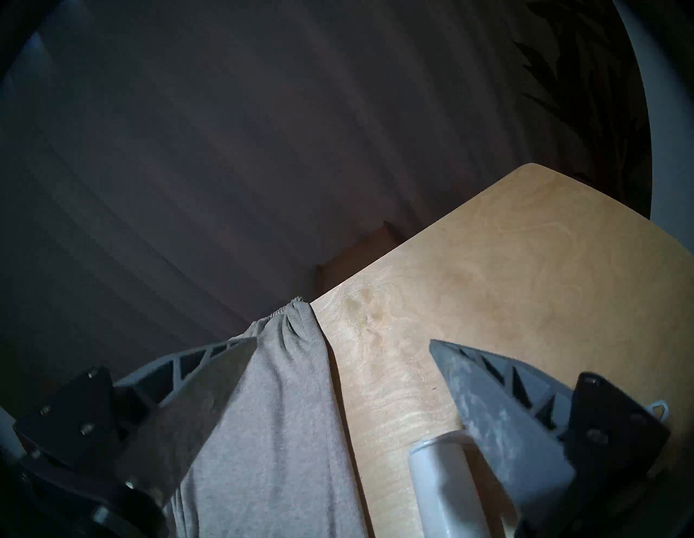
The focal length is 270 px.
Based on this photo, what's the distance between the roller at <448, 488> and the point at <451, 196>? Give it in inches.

42.1 inches

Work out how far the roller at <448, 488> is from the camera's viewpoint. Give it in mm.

152 millimetres

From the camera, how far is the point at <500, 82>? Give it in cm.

80.0 centimetres

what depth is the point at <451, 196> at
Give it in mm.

1054 millimetres

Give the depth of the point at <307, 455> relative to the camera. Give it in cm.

26.2 centimetres

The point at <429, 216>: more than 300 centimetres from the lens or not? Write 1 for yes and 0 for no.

0

